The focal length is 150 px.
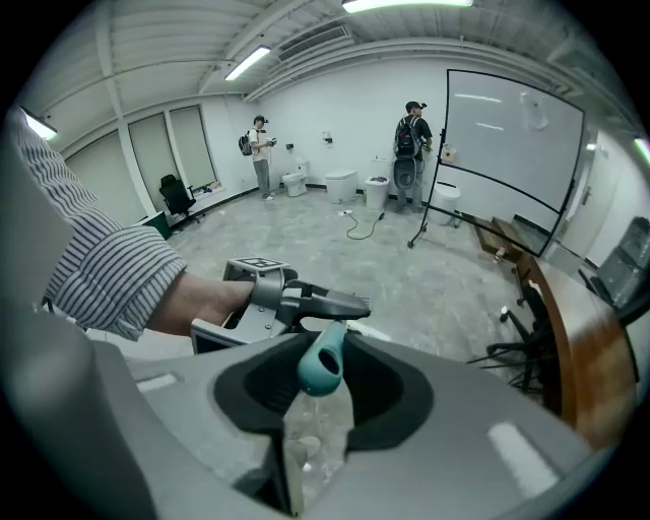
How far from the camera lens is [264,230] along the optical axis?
1.99 meters

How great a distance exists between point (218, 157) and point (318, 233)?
3.50 meters

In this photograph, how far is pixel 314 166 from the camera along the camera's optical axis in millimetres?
3217

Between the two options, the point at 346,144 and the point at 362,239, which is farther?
the point at 346,144

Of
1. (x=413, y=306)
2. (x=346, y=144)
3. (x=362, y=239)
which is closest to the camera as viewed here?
(x=413, y=306)

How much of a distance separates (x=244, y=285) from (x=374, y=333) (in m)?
0.90

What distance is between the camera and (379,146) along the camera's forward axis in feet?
7.50

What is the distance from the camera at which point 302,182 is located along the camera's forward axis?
10.319 ft

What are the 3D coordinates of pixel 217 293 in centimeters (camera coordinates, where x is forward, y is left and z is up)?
(13.9, 11.4, -3.6)

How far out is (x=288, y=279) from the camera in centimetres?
20.0

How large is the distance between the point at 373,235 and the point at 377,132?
2015 millimetres

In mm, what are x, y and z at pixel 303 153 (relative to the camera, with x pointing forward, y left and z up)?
(3183, 544, 2486)

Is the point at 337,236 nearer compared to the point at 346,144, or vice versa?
the point at 337,236

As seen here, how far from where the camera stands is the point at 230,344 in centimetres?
10.4

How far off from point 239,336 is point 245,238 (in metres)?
2.05

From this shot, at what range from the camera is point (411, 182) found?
1.75 metres

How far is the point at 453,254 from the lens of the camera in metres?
1.35

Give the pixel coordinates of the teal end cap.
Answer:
(323, 358)
